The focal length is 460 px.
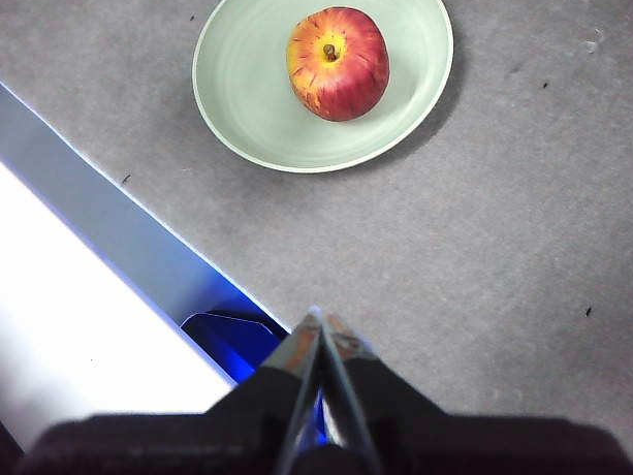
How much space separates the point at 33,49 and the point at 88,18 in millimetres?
59

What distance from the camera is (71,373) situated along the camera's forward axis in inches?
13.94

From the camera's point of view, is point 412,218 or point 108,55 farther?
point 108,55

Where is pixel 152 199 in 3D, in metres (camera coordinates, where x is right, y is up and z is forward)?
(-0.128, 0.030, 0.367)

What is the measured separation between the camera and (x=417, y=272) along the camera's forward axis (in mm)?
316

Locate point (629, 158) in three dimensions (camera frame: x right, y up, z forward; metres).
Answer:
(0.211, 0.053, 0.313)

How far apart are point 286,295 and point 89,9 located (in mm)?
338

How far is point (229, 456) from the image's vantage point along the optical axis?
0.053m

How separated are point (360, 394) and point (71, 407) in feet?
1.112

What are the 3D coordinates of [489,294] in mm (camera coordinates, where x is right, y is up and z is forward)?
(113, -37, 304)

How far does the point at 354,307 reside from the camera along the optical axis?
317 mm

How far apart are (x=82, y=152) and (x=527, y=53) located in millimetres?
362

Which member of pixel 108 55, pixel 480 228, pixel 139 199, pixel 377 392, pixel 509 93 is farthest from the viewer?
pixel 108 55

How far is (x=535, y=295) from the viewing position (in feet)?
0.979

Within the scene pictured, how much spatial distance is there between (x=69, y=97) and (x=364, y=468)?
0.437 m

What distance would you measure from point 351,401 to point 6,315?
0.381m

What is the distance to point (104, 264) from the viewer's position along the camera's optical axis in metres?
0.358

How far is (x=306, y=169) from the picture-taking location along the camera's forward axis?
0.336 m

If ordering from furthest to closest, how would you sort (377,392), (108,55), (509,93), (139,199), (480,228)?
(108,55) > (139,199) > (509,93) > (480,228) > (377,392)

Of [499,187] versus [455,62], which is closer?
[499,187]

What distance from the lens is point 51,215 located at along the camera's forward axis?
379 millimetres

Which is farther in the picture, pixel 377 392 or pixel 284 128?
pixel 284 128

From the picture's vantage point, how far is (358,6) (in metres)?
0.383
